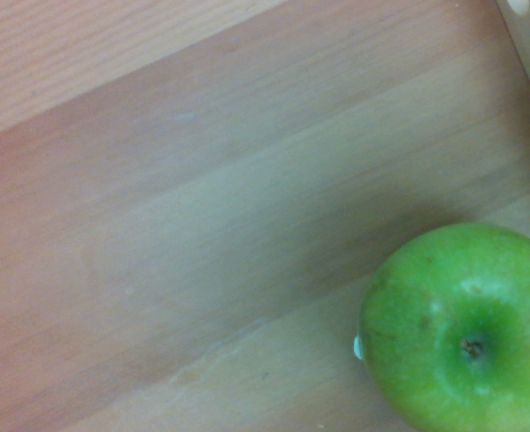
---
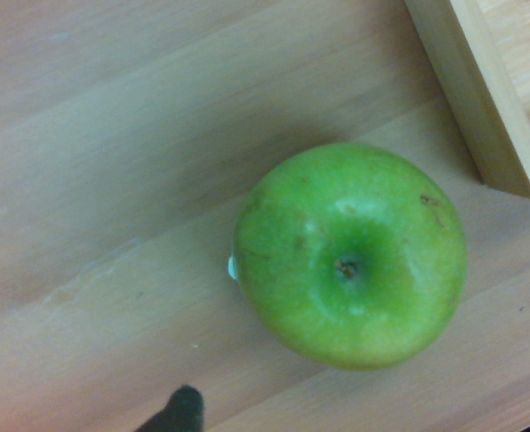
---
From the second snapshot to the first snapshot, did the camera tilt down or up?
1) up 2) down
1) up
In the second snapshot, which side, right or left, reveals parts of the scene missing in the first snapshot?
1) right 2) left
1) right
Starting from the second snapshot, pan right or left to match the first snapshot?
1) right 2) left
2) left
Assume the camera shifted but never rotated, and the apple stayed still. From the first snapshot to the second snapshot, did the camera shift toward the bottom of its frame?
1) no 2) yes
2) yes
